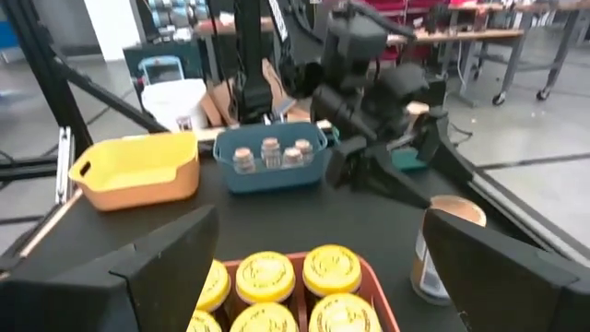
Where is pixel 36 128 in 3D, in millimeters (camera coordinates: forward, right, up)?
(3067, -2699, 401)

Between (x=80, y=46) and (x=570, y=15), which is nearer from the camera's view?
(x=570, y=15)

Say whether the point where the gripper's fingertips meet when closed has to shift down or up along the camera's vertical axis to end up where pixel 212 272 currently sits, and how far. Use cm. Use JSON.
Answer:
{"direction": "down", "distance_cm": 7.1}

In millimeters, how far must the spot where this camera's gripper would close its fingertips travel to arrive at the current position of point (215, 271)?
181

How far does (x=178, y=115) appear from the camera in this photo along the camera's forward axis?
2184 mm

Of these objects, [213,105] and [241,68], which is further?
[213,105]

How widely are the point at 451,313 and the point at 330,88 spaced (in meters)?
0.297

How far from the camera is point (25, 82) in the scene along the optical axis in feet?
14.190

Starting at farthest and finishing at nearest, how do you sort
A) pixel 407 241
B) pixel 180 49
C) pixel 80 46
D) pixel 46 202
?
pixel 80 46 > pixel 180 49 > pixel 46 202 > pixel 407 241

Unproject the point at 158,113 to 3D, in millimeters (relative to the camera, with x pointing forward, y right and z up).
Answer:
(2201, -1023, 396)

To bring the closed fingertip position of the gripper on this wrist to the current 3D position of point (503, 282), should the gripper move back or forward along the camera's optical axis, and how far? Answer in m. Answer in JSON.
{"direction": "back", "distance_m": 0.038}

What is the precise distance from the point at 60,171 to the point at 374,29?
2.026 feet

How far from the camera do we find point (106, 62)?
16.715ft

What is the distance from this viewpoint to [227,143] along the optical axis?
60.9cm

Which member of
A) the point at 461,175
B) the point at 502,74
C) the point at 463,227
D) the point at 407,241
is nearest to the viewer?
the point at 463,227

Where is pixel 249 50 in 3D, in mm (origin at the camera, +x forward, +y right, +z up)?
(564, -89, 222)

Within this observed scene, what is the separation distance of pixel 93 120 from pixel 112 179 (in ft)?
11.208

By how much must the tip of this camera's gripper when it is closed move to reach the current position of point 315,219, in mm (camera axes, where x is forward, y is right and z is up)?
(368, 21, -66)

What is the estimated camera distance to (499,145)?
2.506 m

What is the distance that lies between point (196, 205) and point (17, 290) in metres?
0.513

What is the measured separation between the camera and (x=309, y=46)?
418 millimetres

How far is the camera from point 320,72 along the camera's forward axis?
39.0 cm

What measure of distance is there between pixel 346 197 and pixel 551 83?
4159 millimetres

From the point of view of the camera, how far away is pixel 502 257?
0.071 metres

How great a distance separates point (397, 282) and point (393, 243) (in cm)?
6.9

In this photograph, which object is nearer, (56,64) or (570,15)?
(56,64)

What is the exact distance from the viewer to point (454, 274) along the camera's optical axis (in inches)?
3.52
